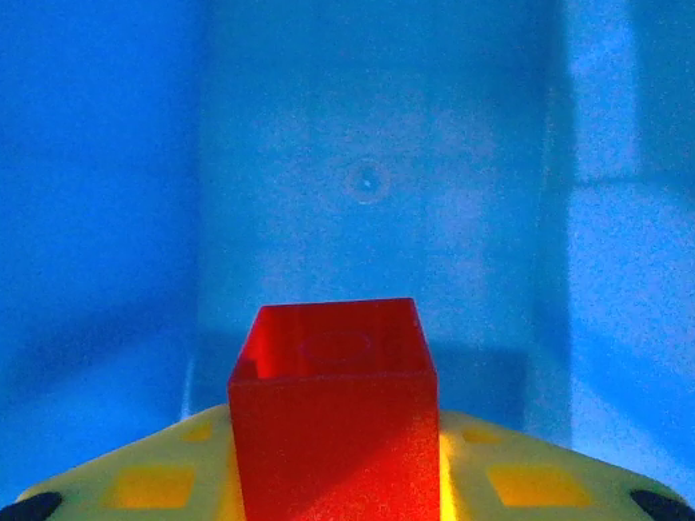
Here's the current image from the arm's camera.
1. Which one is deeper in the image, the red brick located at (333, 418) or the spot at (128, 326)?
spot at (128, 326)
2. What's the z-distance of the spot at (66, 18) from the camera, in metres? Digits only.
0.111
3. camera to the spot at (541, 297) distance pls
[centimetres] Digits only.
18.3
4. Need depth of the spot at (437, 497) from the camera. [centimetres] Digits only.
8.0
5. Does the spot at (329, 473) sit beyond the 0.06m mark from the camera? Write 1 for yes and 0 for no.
1
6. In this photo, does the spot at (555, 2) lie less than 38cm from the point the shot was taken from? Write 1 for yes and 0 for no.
1
